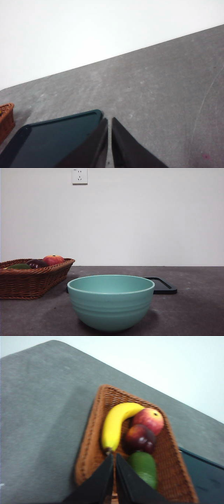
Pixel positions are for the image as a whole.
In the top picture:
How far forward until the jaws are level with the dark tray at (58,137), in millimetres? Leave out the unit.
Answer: 230
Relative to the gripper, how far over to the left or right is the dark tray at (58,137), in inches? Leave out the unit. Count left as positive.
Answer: 4.9
